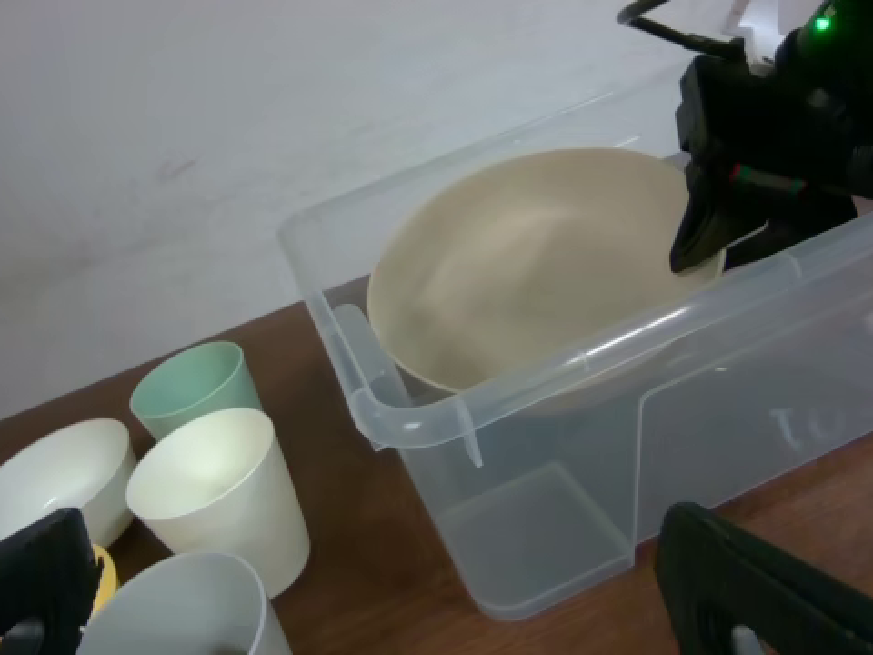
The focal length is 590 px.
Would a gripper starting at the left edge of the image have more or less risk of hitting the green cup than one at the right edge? more
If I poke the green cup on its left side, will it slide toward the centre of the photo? yes
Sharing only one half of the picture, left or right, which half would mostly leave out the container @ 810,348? left
